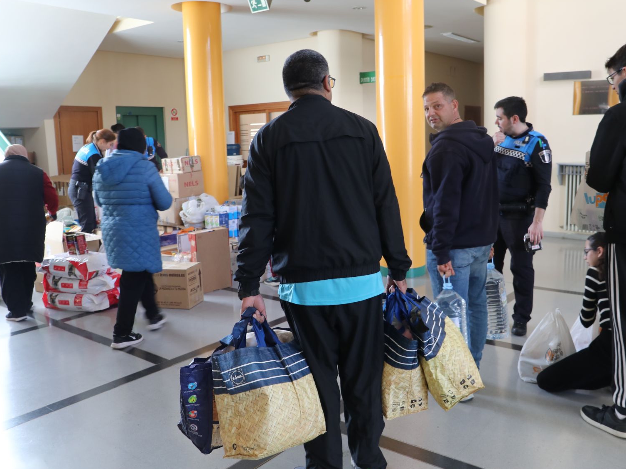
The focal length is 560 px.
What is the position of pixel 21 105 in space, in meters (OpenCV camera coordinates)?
(-4.88, -2.17, 9.50)

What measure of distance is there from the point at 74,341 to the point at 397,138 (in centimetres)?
346

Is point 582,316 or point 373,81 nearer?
point 582,316

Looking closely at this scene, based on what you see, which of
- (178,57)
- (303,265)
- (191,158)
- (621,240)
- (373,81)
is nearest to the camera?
(303,265)

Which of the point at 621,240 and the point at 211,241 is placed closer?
the point at 621,240

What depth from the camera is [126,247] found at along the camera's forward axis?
12.2 feet

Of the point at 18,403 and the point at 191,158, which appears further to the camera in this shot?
the point at 191,158

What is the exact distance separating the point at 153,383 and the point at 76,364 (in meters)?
0.68

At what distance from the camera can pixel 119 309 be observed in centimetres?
383

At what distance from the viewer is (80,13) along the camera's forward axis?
816 centimetres

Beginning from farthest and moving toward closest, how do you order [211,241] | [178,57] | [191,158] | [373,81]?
1. [178,57]
2. [373,81]
3. [191,158]
4. [211,241]

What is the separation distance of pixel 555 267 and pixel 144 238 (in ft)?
14.1

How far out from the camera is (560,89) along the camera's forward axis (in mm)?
7536

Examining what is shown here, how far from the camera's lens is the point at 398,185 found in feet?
18.7

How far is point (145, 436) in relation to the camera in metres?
2.60

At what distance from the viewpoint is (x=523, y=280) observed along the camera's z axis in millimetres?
3755

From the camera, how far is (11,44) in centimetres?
813

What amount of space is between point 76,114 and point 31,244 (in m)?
6.89

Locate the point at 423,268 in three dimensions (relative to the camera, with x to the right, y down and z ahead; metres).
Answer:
(1.17, 0.36, 5.92)

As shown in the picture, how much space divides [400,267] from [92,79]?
1004 centimetres

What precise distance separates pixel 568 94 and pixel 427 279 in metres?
3.69

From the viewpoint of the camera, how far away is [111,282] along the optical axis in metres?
4.80

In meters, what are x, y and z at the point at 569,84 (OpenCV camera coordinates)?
(3.42, -2.00, 7.46)
